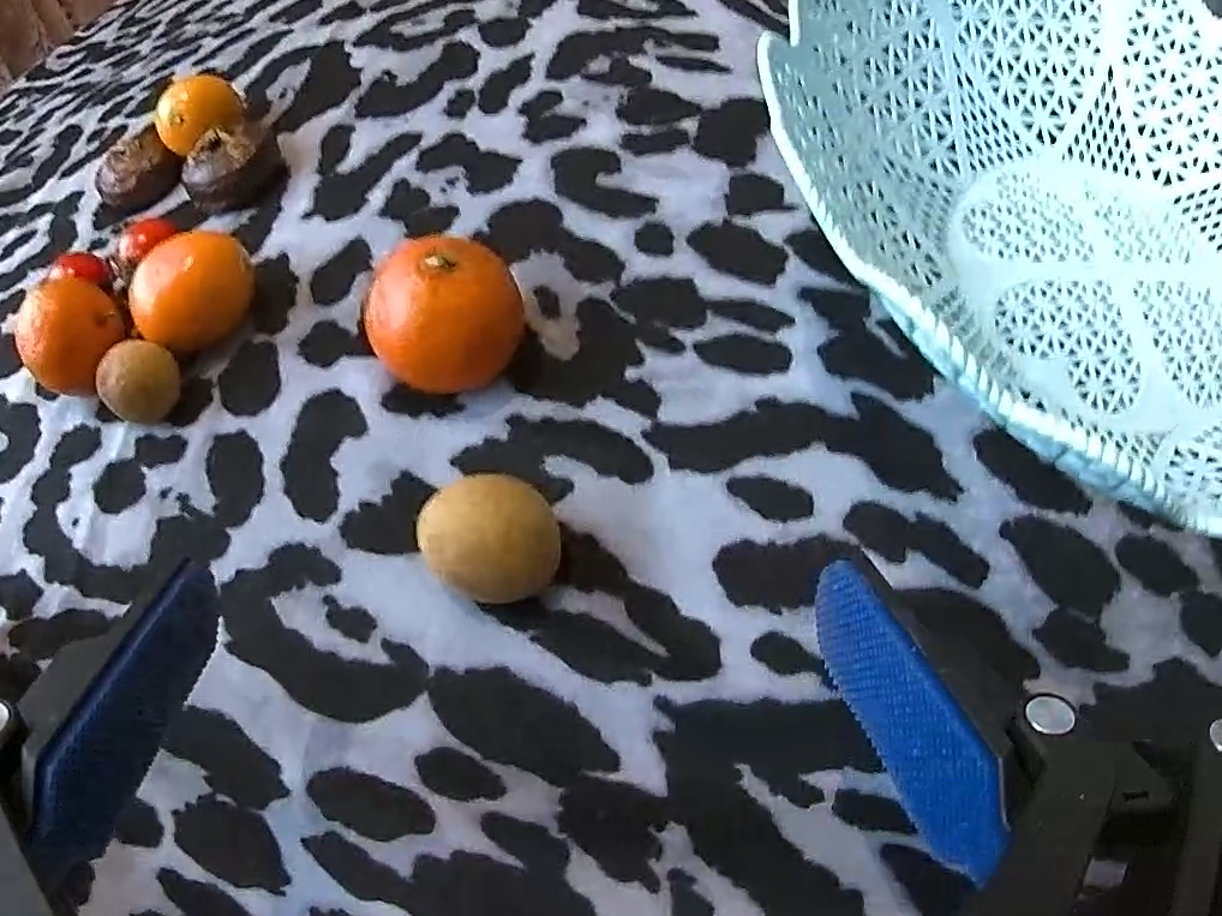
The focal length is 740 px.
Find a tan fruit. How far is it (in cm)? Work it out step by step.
Location: (490, 538)
Opposite edges: (418, 544), (561, 534)
Apparent span = sqrt((561 - 418)^2 + (544 - 534)^2) = 143 px
Physical span: about 2.8 cm
Distance from the camera = focal length * physical span / apparent span = 740 * 2.8 / 143 = 14.5 cm
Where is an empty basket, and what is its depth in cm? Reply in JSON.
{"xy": [1120, 241], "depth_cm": 16.1}
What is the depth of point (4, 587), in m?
0.177
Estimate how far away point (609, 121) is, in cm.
24.3
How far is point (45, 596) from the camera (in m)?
0.173
